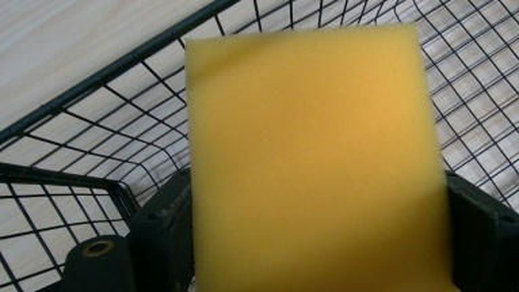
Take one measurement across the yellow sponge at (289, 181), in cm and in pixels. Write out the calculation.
Physical size ≈ 6.8 cm
Edge pixels: (192, 187), (443, 174)
Apparent size = √((443 − 192)² + (187 − 174)²) = 251 px
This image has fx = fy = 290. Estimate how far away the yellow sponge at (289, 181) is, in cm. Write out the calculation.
Distance = focal length × physical size / apparent size = 290 × 6.8 / 251 = 7.9 cm
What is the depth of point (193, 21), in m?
0.085
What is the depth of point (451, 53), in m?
0.157
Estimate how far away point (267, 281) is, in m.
0.074
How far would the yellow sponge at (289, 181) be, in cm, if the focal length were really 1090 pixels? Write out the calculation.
Distance = focal length × physical size / apparent size = 1090 × 6.8 / 251 = 29.5 cm
